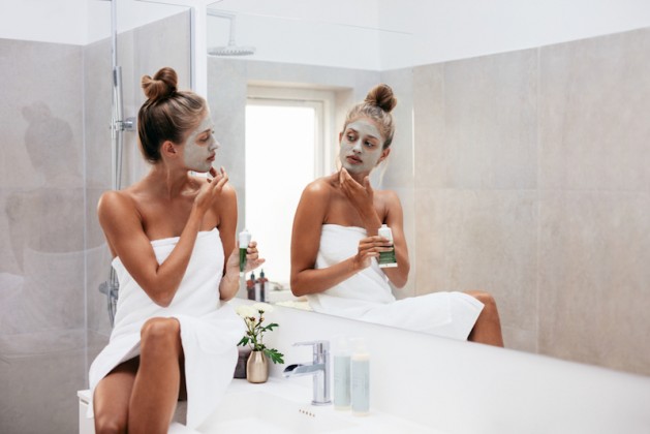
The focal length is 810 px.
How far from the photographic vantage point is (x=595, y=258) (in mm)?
1460

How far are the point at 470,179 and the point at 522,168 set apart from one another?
0.45ft

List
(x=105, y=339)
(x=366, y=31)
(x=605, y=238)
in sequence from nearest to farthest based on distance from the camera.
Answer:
(x=605, y=238), (x=366, y=31), (x=105, y=339)

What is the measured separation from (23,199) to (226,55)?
86 cm

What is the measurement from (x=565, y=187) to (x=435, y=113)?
38 cm

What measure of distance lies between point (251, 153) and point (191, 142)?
218mm

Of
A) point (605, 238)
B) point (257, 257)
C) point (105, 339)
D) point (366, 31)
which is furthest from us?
point (105, 339)

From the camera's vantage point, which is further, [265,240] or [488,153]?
[265,240]

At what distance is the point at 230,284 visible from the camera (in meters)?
2.28

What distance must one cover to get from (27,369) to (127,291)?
0.81 metres

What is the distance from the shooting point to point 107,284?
2.76 m

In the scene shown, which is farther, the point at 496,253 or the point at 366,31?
the point at 366,31

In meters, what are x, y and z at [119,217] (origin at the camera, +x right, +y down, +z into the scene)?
(-0.54, 0.00, 2.13)

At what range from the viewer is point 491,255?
167 centimetres

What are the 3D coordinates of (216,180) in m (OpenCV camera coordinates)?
(-0.30, -0.10, 2.26)

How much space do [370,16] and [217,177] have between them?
64 centimetres

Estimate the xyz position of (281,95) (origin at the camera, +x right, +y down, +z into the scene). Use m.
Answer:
(-0.12, -0.34, 2.24)

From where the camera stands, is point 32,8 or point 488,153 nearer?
point 488,153

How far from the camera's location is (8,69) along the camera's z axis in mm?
2637

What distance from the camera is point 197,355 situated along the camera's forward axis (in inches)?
79.3

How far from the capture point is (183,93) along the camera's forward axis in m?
2.23

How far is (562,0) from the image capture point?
1515mm

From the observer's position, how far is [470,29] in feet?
5.62
